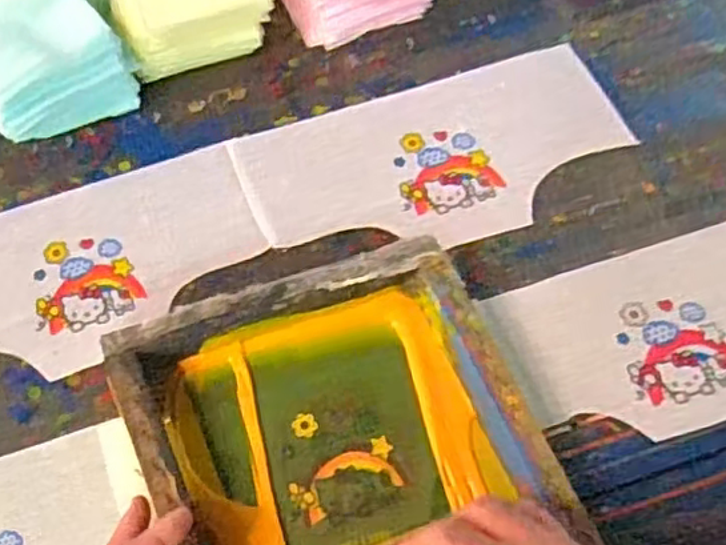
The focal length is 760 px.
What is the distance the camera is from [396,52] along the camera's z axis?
27.62 inches

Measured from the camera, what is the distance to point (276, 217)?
23.69 inches

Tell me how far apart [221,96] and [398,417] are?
315 millimetres

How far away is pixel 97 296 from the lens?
0.55m

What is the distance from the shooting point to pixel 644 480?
0.53 m

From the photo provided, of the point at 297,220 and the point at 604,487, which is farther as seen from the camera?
the point at 297,220

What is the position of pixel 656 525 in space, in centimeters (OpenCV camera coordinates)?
(19.0, 17.2, 52.3)

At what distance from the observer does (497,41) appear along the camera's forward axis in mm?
723

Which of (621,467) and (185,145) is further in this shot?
(185,145)

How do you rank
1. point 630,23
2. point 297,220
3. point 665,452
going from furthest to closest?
point 630,23 > point 297,220 > point 665,452

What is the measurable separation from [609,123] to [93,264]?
428 mm

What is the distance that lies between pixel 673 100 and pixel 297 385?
1.308ft

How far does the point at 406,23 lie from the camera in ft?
2.35

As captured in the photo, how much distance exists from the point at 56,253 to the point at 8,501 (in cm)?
19.4

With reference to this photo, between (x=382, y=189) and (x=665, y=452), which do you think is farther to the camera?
(x=382, y=189)

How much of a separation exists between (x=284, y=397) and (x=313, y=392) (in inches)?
0.84

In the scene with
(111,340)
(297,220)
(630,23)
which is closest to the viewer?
(111,340)

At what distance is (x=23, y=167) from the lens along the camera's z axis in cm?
59.3

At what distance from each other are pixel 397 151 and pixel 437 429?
0.771 ft

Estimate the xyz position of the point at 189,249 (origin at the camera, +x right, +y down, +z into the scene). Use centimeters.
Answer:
(-13.6, -1.6, 57.6)

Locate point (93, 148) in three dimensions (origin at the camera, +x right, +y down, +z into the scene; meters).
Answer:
(-0.222, -0.099, 0.611)

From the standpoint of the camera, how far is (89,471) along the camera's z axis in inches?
18.70

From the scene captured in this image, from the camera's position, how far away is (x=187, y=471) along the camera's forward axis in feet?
1.59
